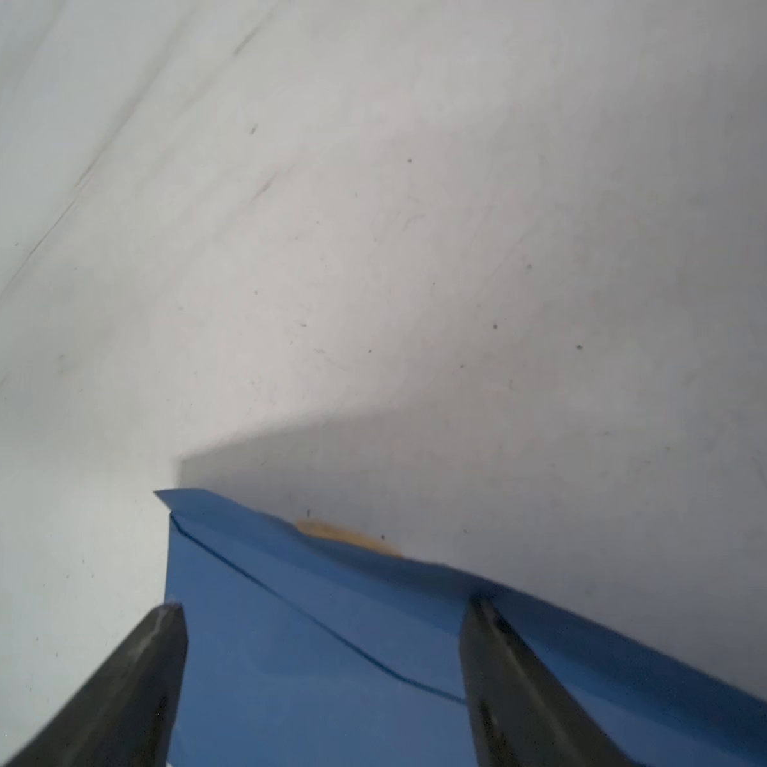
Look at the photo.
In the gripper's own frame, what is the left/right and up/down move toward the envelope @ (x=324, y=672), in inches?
Shift 0.1 in left and 2.4 in down.
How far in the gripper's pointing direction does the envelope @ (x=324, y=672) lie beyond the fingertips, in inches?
1.1 in along the approach axis.
